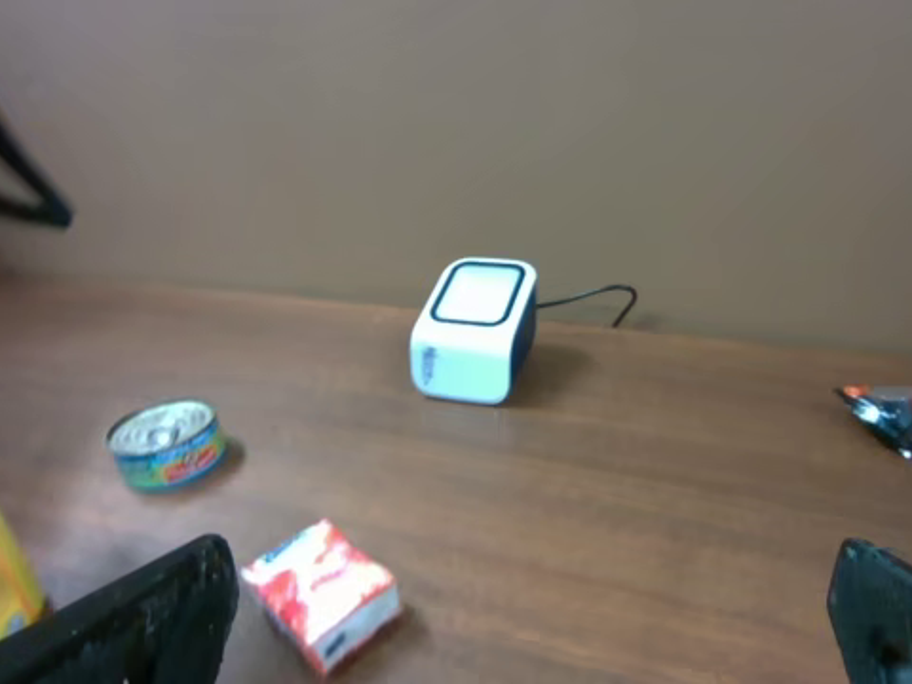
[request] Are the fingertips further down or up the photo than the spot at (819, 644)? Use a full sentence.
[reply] The fingertips are further up in the photo.
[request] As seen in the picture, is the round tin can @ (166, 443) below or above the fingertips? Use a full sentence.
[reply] The round tin can @ (166, 443) appears above the fingertips in the picture.
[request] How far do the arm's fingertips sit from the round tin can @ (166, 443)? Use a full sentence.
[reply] The gap between the jaw tips and the round tin can @ (166, 443) is about 16.8 in.
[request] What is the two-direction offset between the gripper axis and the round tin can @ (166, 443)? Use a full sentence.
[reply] Aligning the claw with the round tin can @ (166, 443) in the gripper's own frame takes 10.3 in to the left and 6.9 in down.
